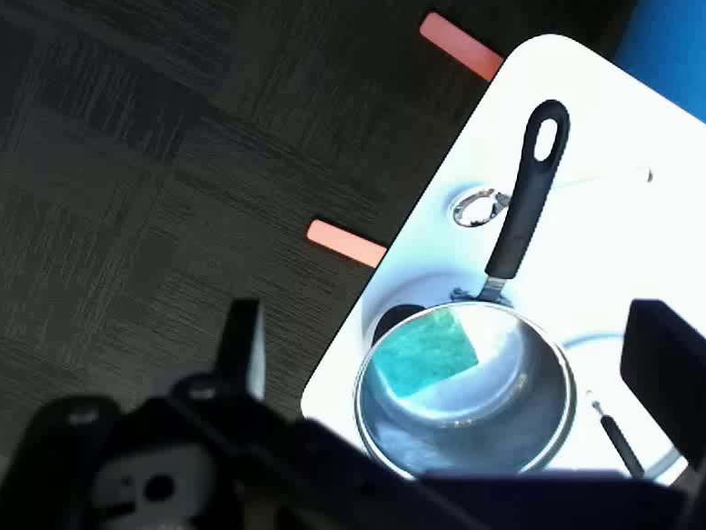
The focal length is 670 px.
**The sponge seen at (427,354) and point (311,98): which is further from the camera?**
point (311,98)

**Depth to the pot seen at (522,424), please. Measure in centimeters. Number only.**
59.6

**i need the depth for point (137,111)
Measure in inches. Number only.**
44.9

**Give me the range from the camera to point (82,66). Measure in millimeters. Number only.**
1116

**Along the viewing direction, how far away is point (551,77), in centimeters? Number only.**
53.8

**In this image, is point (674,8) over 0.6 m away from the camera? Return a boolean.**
true

